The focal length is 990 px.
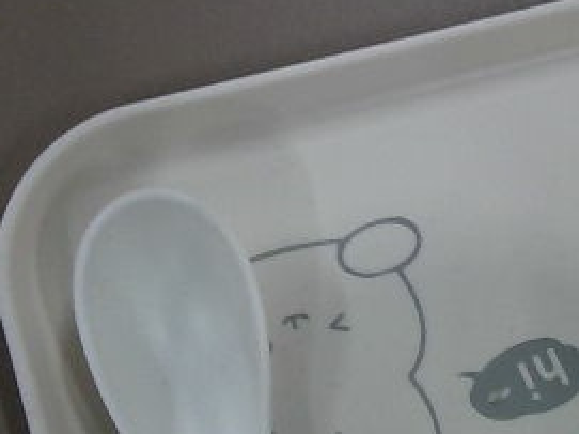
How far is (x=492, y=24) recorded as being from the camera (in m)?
0.228

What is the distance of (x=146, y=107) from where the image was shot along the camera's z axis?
0.714 feet

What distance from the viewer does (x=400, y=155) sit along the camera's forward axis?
0.747 ft

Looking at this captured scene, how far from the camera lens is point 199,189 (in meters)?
0.223

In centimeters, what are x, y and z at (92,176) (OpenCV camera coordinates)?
(-4.2, -0.9, 21.8)

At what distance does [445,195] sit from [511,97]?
2.9 cm

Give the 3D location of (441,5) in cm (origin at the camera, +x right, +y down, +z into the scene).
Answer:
(3.6, -5.1, 23.8)

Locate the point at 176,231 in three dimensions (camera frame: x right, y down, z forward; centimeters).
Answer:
(-2.2, 0.3, 20.0)

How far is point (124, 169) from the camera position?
221mm

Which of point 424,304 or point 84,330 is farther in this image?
point 424,304

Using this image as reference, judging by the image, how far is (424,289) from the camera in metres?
0.221

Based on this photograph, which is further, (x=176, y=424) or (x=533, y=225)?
(x=533, y=225)

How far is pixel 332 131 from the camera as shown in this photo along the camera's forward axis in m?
0.228

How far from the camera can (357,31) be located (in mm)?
235

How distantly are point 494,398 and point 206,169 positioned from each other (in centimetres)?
8.2

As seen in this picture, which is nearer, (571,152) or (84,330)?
(84,330)

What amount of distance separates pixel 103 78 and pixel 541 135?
3.99 inches

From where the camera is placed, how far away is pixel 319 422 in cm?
21.4

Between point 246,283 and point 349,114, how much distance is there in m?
0.051

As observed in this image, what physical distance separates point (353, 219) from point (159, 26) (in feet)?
0.205
